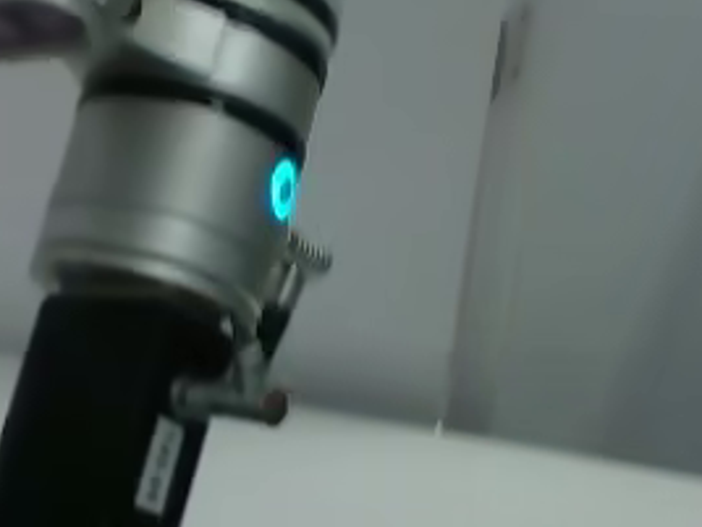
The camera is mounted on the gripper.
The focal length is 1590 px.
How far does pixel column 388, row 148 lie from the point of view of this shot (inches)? 34.1 in.
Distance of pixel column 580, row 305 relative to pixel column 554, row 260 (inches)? 1.7 in.
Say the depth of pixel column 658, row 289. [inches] 39.0 in.
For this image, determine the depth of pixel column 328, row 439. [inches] 32.6 in.
